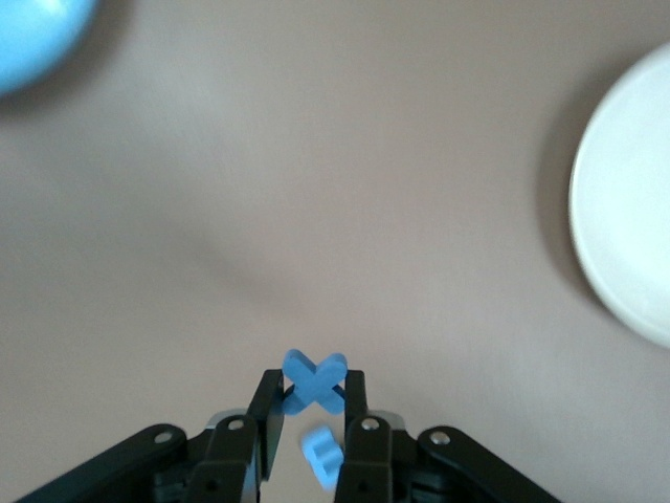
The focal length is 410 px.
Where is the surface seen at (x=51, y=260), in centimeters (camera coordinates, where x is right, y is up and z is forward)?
(-19.4, -0.3, 27.2)

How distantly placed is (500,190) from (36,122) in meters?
0.317

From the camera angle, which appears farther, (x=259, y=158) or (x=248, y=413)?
(x=259, y=158)

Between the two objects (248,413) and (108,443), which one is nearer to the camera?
(248,413)

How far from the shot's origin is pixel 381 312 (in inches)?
10.99

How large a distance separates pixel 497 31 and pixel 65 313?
35.1 cm

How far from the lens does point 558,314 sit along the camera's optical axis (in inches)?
11.10

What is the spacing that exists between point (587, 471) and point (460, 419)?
0.327ft

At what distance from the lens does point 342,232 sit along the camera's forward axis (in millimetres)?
277

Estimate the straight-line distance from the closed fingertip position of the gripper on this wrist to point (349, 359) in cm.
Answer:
11.7

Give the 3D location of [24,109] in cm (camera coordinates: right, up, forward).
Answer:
(-20.8, 9.7, 26.7)

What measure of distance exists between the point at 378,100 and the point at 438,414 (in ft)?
0.723

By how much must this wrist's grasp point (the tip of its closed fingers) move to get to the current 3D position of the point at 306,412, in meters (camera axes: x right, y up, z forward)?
(-0.012, -0.046, 0.116)

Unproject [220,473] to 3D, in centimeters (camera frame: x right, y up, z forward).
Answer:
(-2.6, -4.8, 9.0)

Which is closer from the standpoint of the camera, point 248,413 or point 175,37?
point 248,413

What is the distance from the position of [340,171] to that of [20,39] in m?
0.215

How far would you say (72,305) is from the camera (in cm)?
27.3

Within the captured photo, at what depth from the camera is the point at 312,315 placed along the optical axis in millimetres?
278

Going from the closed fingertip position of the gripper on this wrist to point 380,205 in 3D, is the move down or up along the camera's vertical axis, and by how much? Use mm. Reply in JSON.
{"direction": "up", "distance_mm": 96}

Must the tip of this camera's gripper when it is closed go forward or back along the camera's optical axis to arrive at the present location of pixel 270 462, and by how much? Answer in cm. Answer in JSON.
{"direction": "back", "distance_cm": 3.1}

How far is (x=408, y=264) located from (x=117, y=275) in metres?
0.198

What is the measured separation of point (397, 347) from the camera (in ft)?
0.919

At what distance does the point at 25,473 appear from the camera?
276 millimetres

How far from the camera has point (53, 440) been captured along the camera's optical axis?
0.904 ft

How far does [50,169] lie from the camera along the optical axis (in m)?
0.270
